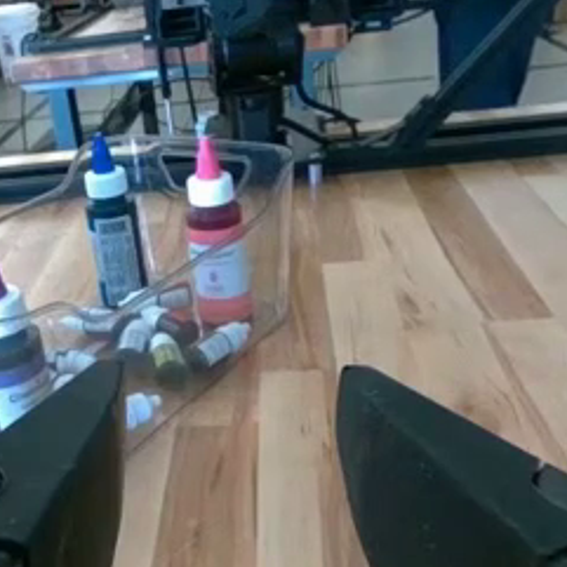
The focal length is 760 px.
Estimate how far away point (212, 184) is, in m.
0.458
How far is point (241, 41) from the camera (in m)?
0.568
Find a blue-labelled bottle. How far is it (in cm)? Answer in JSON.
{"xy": [107, 184], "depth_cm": 50.3}
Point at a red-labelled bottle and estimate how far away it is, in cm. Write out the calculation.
Position in the image: (222, 274)
Endpoints: (207, 136), (226, 321)
Size in the image = √((226 − 207)² + (321 − 136)²) = 186 px
Physical size ≈ 11.2 cm
Distance = focal length × physical size / size in the image = 760 × 11.2 / 186 = 45.8 cm
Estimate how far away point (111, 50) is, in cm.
128.3
